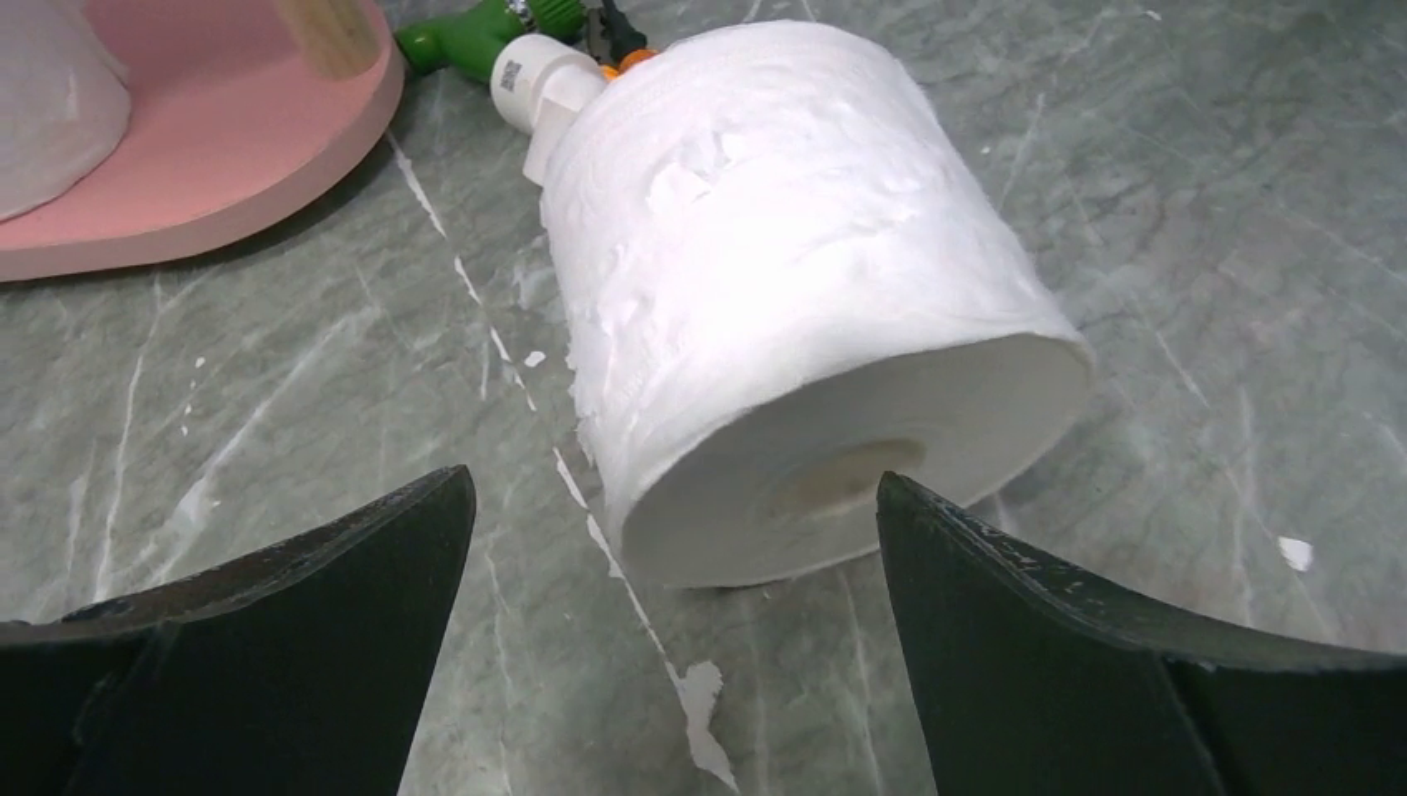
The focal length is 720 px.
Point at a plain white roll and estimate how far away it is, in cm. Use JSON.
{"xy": [828, 340], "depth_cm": 12.3}
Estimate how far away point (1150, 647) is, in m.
0.062
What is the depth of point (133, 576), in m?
0.223
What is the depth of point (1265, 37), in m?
0.323
